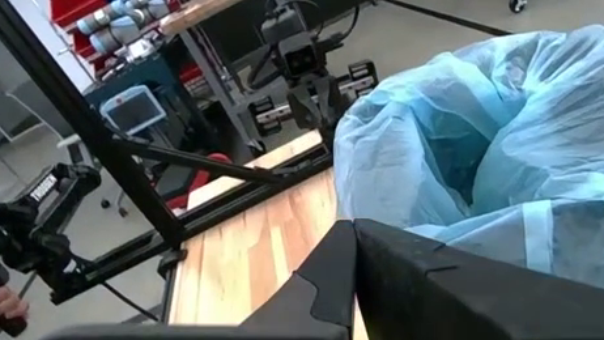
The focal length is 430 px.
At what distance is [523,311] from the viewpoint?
46 millimetres

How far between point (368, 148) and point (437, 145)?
0.055 m

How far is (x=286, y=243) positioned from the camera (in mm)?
674

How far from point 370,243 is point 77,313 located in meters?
2.690

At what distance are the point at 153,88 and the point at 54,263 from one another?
190.2 centimetres

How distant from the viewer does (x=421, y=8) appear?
3.852m

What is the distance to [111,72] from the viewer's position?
8.245 ft

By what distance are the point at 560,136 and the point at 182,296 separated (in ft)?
2.003

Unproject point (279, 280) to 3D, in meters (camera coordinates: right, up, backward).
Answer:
(-0.032, -0.158, -0.610)

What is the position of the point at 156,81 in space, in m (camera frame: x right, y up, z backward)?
(-0.867, 0.526, -2.533)

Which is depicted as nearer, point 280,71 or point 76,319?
point 280,71

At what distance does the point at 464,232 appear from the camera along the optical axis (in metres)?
0.214

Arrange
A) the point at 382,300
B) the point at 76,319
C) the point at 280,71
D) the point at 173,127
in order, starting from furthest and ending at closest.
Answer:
the point at 173,127, the point at 76,319, the point at 280,71, the point at 382,300

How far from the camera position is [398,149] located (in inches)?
10.28

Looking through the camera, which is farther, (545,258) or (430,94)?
(430,94)

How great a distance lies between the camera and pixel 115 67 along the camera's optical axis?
2.550 m

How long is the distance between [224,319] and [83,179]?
0.473 meters

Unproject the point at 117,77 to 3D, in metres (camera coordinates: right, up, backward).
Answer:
(-1.077, 0.537, -2.478)

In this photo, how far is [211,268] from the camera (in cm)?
71.1

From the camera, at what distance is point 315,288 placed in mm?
66

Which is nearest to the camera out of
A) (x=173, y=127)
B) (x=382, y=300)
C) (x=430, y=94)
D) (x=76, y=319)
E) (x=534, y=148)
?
(x=382, y=300)

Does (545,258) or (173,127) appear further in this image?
(173,127)

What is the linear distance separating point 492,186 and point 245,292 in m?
0.455
